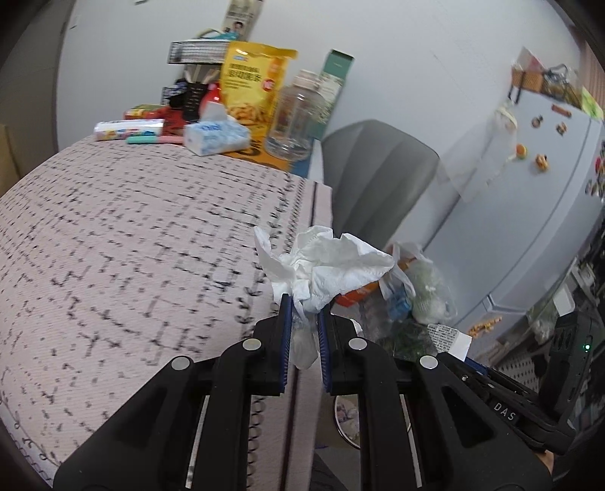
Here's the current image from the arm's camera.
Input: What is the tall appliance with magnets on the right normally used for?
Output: Keeping food cold
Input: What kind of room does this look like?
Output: A home dining or kitchen area
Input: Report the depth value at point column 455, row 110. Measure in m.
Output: roughly 0.708 metres
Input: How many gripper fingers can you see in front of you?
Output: Two
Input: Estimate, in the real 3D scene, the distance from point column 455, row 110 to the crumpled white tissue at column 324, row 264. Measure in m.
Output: roughly 1.040 metres
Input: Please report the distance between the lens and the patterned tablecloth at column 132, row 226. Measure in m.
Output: roughly 0.243 metres
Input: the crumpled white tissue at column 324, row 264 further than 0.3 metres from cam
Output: no
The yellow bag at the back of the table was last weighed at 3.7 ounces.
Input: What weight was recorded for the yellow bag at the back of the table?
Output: The yellow bag's recorded weight was 3.7 ounces.
